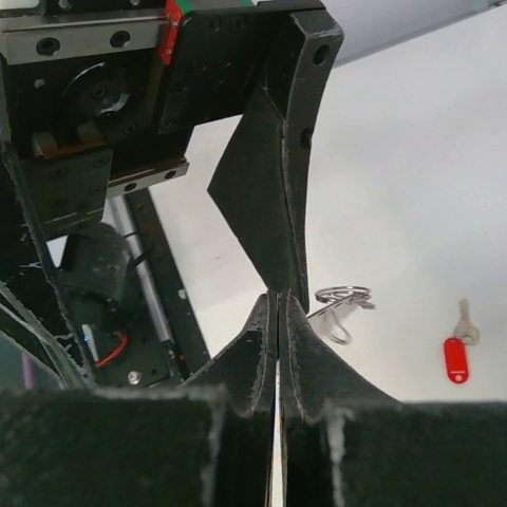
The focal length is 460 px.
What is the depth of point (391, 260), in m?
0.54
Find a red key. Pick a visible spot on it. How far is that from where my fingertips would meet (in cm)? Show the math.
Where the fingertips would meet: pixel (277, 305), depth ≈ 14.9 cm
Red key: pixel (454, 348), depth ≈ 48.3 cm
Forward = object depth - fingertip depth = 48.3 - 14.9 = 33.4 cm
Right of the fingertips ≈ 18.5 cm
Down from the fingertips ≈ 8.3 cm
Total distance = √(forward² + right² + down²) = √(33.4² + 18.5² + 8.3²) = 39.1 cm
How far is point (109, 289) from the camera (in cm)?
42.6
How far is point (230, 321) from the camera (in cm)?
52.7
